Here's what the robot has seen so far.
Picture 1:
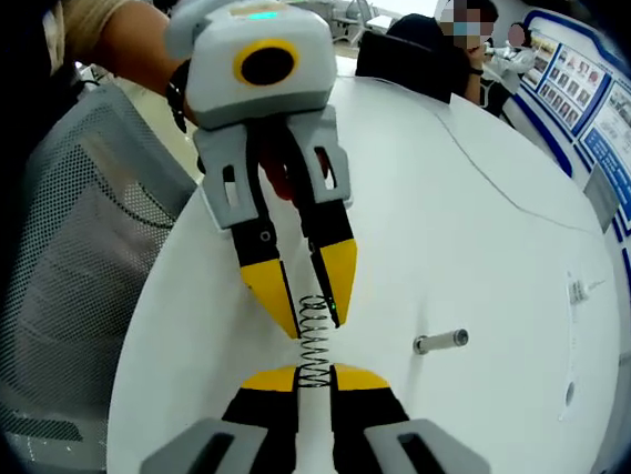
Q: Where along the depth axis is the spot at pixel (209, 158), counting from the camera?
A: 114 millimeters.
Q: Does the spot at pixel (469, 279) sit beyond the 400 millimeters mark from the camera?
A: No.
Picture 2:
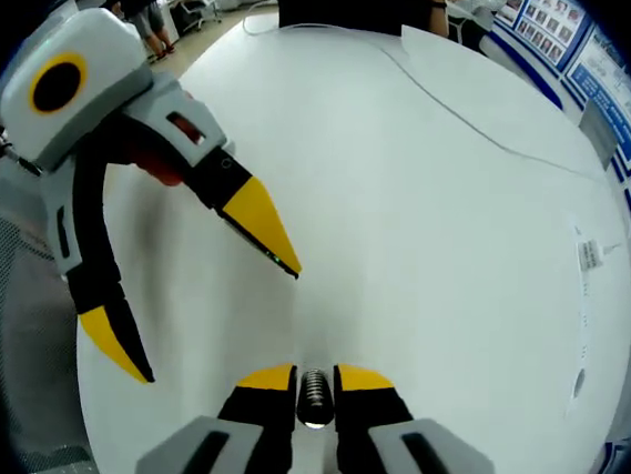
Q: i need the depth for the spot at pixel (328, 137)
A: 191 millimeters.
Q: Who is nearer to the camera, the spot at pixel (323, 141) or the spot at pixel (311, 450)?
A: The spot at pixel (311, 450).
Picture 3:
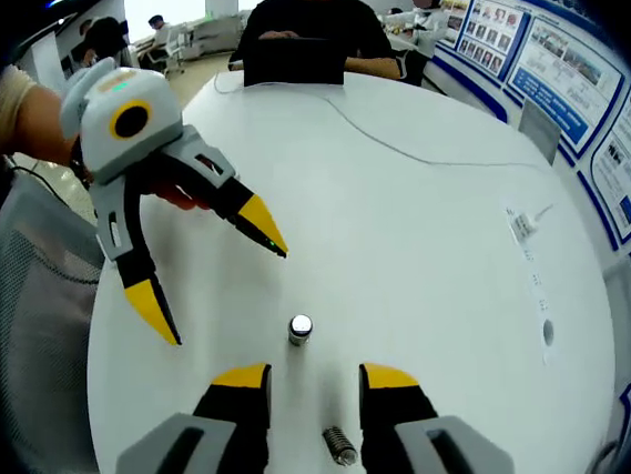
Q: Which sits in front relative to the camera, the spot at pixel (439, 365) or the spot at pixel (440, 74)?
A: The spot at pixel (439, 365).
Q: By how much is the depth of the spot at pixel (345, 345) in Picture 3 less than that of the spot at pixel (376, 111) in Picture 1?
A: 155 millimeters.
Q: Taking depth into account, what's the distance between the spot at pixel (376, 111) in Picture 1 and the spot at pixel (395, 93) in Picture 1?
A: 117 millimeters.
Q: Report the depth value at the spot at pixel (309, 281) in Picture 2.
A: 148 millimeters.
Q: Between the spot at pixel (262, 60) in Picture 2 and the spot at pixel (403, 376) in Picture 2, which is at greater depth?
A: The spot at pixel (262, 60) in Picture 2.
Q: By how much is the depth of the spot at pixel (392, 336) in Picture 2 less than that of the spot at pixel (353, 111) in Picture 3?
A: 254 millimeters.
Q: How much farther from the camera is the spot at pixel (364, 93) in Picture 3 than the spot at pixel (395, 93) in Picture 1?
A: 59 millimeters.
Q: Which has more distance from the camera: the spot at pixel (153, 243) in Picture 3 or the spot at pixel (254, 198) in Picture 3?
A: The spot at pixel (153, 243) in Picture 3.
